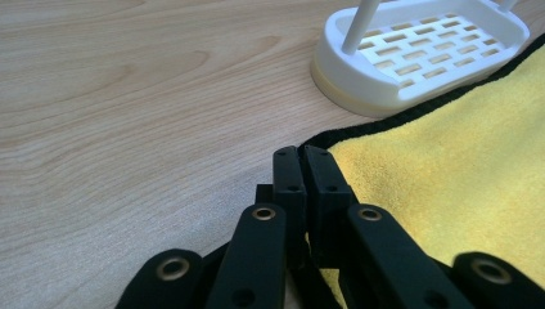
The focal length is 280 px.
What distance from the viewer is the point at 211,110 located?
0.14 meters

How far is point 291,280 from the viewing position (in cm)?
8.4

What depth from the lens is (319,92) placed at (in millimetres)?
161

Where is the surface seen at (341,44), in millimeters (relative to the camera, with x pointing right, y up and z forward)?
(35, 57, 144)

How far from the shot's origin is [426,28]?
0.20 metres

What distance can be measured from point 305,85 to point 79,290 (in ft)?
0.45

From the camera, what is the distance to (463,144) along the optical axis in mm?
144

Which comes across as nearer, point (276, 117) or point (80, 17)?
point (276, 117)

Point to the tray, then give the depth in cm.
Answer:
(424, 58), 17.7 cm

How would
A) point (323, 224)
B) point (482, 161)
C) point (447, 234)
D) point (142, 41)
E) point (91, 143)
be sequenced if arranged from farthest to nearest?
1. point (142, 41)
2. point (482, 161)
3. point (91, 143)
4. point (447, 234)
5. point (323, 224)

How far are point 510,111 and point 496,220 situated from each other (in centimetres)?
8.3

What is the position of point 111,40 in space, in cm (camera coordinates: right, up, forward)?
(-9.2, 6.5, 15.8)

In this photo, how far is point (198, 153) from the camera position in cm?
12.5

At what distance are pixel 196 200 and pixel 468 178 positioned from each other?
122 millimetres

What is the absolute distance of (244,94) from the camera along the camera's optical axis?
15.0 centimetres

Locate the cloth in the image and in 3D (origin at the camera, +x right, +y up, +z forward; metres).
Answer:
(450, 174), at (0.076, -0.008, 0.119)

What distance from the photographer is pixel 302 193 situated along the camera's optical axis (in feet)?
0.24

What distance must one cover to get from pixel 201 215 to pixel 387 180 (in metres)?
0.07

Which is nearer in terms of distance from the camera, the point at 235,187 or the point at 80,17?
the point at 235,187
